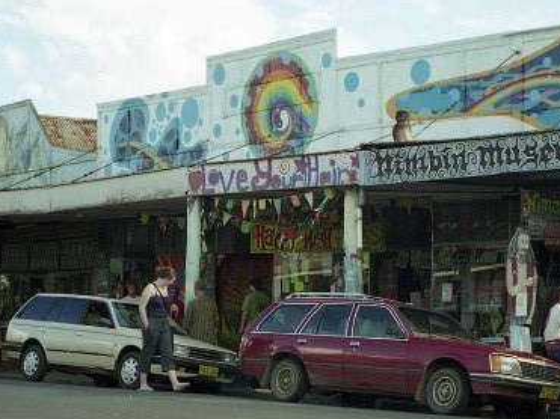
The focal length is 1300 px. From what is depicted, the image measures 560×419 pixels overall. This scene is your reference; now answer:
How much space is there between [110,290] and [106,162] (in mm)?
3001

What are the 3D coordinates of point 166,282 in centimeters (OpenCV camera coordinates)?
(-175, 113, 2014)

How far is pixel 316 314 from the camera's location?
1827 centimetres

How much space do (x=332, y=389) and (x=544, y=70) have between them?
6859mm

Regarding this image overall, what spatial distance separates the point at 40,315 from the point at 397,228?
22.0 ft

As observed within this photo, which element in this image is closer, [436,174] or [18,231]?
[436,174]

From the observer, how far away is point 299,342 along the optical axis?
18.2 meters

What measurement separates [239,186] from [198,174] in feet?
3.57

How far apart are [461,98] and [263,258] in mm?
7114

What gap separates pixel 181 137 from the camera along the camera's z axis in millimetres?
27855

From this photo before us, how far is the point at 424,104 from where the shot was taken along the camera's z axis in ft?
75.3

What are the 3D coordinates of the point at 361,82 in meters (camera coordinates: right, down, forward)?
(1.51, -2.36, 24.03)

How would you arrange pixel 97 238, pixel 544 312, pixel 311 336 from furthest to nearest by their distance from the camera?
pixel 97 238
pixel 544 312
pixel 311 336

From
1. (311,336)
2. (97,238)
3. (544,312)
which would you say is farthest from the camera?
(97,238)

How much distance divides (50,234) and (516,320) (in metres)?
16.4

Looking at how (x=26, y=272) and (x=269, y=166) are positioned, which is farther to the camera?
(x=26, y=272)

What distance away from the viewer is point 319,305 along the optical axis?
18.3m

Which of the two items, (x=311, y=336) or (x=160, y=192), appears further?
(x=160, y=192)

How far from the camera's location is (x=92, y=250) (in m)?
31.5

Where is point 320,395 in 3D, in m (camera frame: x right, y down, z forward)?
(0.62, 2.86, 19.83)

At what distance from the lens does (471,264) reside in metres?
22.7

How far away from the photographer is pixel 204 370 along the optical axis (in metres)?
20.6

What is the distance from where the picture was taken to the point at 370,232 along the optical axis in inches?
958
